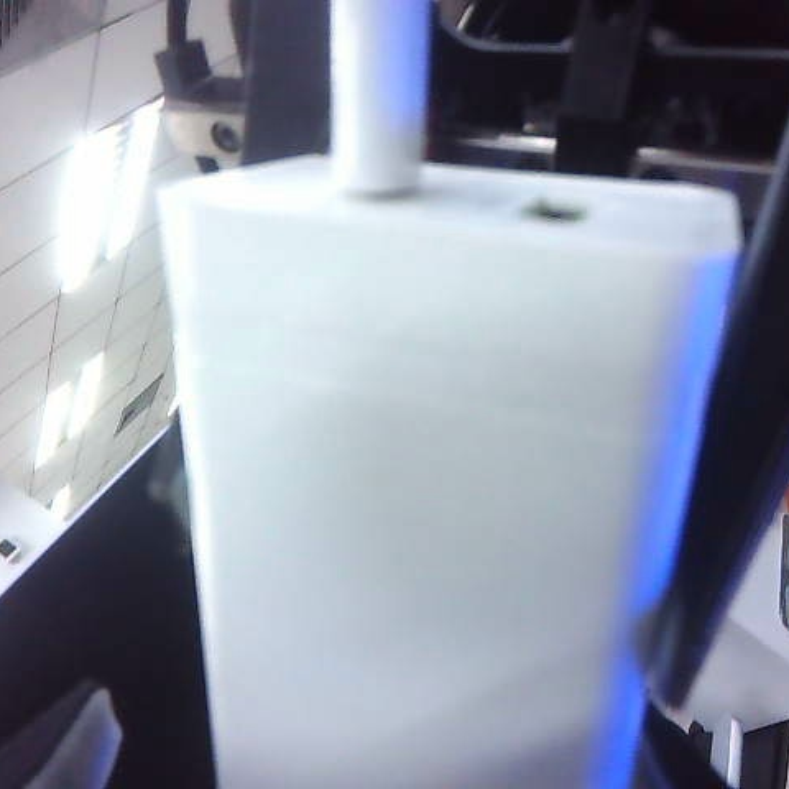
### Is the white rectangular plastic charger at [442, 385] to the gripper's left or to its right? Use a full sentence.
Horizontally, the white rectangular plastic charger at [442, 385] is offset from the gripper to the right.

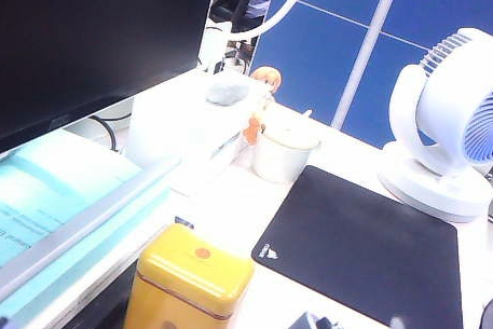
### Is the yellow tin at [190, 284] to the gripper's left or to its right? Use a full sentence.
Horizontally, the yellow tin at [190, 284] is offset from the gripper to the left.

